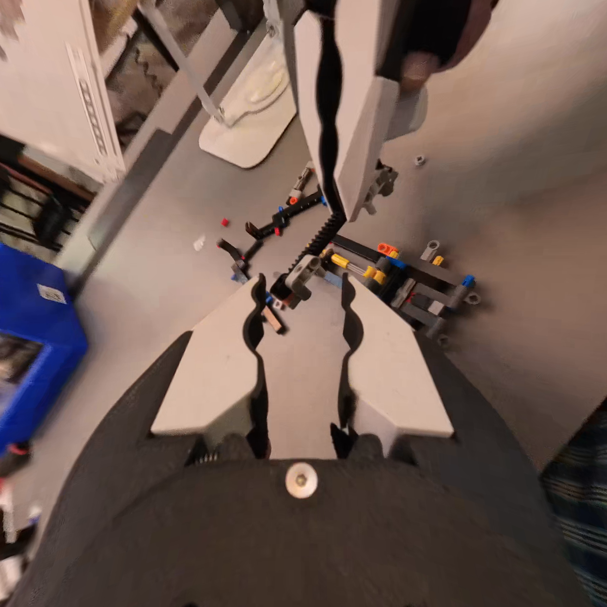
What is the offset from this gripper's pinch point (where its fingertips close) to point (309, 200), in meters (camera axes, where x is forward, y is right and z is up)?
(0.102, 0.006, 0.087)

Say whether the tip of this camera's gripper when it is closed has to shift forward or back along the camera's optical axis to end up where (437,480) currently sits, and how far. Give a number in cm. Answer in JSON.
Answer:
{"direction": "back", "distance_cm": 9.9}

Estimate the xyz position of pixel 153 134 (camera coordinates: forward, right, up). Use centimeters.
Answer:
(49.2, -29.0, 32.6)

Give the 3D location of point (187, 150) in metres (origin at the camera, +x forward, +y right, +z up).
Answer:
(0.412, -0.189, 0.247)

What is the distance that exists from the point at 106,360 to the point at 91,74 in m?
0.324

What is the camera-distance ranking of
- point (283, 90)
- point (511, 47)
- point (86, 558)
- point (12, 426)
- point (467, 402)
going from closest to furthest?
point (86, 558) < point (467, 402) < point (511, 47) < point (283, 90) < point (12, 426)

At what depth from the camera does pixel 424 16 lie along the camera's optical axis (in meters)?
0.102

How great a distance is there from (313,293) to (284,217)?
93 millimetres

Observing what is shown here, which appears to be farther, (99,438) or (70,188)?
(70,188)

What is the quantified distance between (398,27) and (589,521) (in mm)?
234

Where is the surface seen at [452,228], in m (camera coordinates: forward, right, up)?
(0.190, 0.111, 0.056)

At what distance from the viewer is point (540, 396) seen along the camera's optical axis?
0.143 m

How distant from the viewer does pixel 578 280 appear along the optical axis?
0.149 meters

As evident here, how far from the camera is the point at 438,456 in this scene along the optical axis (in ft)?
0.185

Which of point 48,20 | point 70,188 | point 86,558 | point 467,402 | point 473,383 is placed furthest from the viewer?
point 70,188

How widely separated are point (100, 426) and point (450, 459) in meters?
0.083

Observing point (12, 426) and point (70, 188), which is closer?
point (12, 426)

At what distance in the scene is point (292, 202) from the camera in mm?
264

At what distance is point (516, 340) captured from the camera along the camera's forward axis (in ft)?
0.509

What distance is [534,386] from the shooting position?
5.74 inches

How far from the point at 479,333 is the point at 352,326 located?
114 mm

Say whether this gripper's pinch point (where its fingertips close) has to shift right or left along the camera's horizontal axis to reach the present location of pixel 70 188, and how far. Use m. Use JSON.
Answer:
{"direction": "left", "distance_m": 1.766}

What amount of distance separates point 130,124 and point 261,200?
3.055 meters

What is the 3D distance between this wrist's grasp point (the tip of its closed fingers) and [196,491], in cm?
11.7

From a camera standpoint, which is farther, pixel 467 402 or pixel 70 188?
pixel 70 188

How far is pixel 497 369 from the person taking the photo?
156mm

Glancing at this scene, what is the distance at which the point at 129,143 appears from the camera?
92.80 inches
